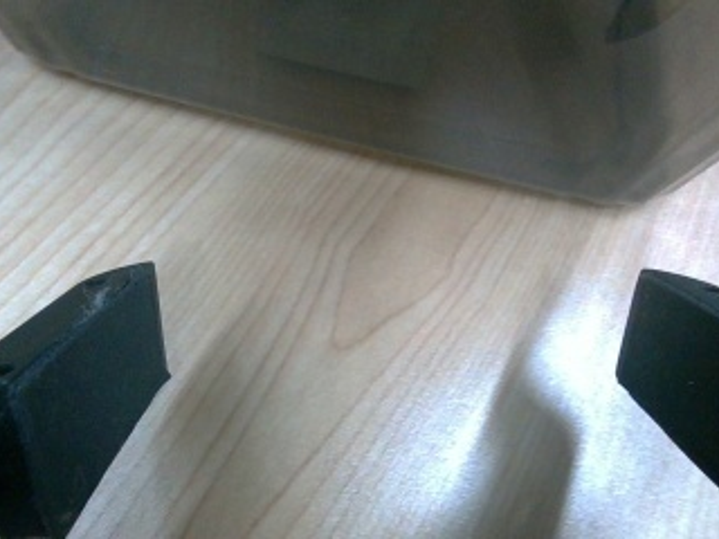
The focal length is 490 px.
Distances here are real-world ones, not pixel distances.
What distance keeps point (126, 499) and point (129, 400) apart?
30 mm

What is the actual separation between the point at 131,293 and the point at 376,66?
68 mm

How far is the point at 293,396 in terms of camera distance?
106mm

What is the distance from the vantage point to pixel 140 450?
0.098 m

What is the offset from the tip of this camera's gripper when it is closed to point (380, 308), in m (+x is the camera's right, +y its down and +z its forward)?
(-0.001, 0.002, 0.003)

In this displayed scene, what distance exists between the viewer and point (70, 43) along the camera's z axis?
4.82 inches

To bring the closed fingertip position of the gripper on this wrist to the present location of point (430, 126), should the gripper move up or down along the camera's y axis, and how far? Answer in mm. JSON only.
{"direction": "up", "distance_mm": 43}

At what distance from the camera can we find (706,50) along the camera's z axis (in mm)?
87

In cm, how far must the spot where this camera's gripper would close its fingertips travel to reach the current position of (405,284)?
0.9

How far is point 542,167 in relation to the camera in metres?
0.124

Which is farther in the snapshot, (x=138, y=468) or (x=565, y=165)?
(x=565, y=165)

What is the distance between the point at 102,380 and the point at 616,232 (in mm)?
127

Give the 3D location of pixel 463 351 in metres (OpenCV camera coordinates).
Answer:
(0.024, 0.019, 0.114)

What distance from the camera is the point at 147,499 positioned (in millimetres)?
94

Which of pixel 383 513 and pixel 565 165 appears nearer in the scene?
pixel 383 513

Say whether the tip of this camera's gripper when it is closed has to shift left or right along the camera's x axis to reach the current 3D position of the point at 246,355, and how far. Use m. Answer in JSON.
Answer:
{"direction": "left", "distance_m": 0.032}

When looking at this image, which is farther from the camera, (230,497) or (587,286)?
(587,286)

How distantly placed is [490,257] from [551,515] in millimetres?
60

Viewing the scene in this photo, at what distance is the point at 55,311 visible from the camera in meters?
0.068

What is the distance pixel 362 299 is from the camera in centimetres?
11.7

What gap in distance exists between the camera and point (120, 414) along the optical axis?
0.075 meters

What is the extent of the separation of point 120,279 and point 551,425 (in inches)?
3.65

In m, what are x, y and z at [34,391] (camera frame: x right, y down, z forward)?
(-0.039, 0.015, 0.057)

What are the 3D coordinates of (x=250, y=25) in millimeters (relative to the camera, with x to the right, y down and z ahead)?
(-24, -53, 105)
